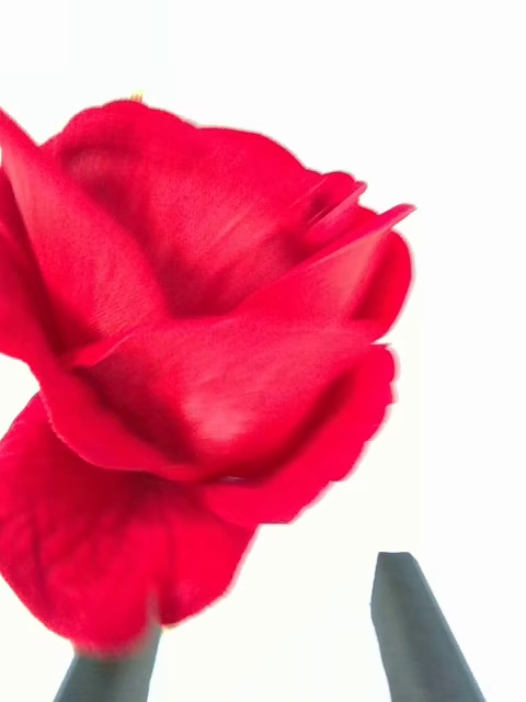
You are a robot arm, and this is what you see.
| camera range to the spot at pixel (179,584) | 5.9cm |
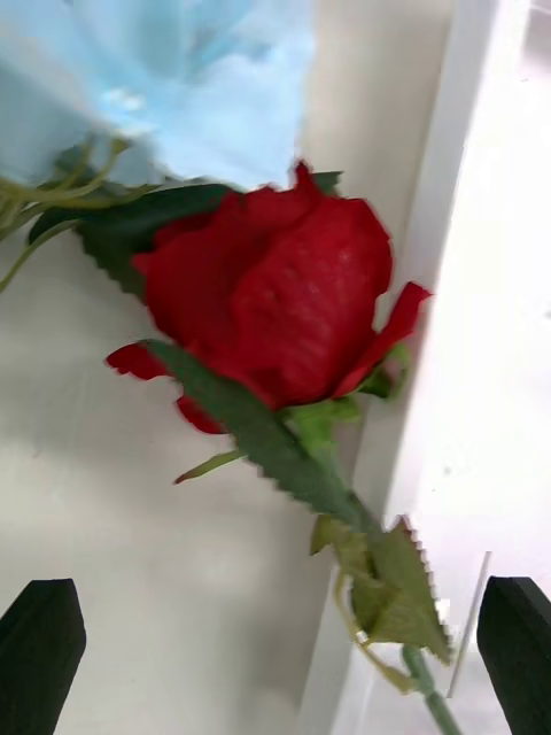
| camera range to the spot at pixel (455,362) | 17.7cm |
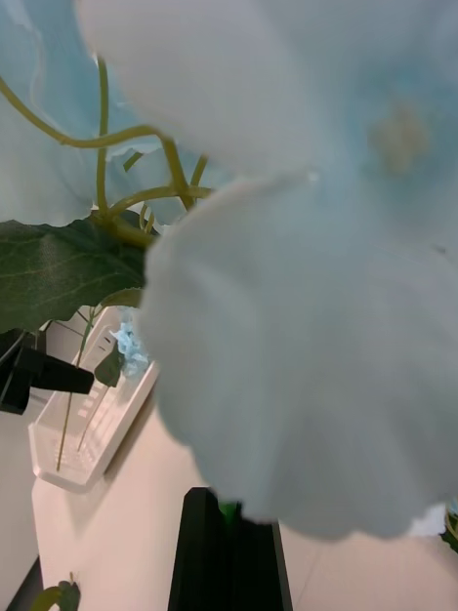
| camera range to the spot at pixel (424,569) | 27.4cm |
